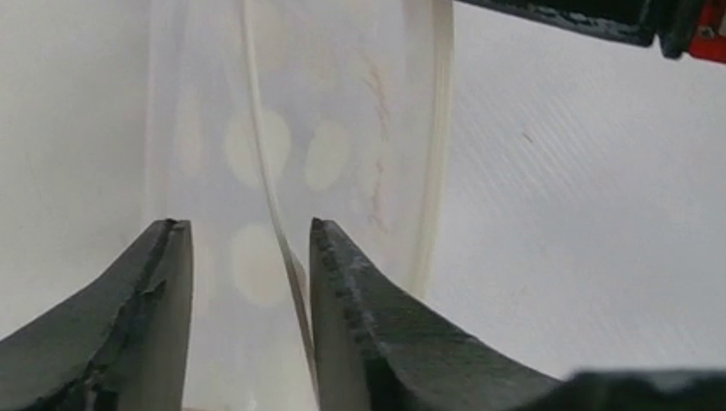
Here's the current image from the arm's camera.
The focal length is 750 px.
**Question:** Who's farther from the camera here, point (491, 114) or point (45, 267)? Answer in JSON.
**Answer:** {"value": "point (491, 114)"}

**Question:** Hey, which is nearer the camera, point (460, 33) or point (157, 274)? Answer in JSON.
**Answer:** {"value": "point (157, 274)"}

**Question:** For point (532, 293) and point (164, 253), whose distance to the camera is larger? Answer in JSON.
**Answer:** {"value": "point (532, 293)"}

**Question:** What's the depth to point (2, 391) (inches)? Answer in JSON.
**Answer:** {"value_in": 2.5}

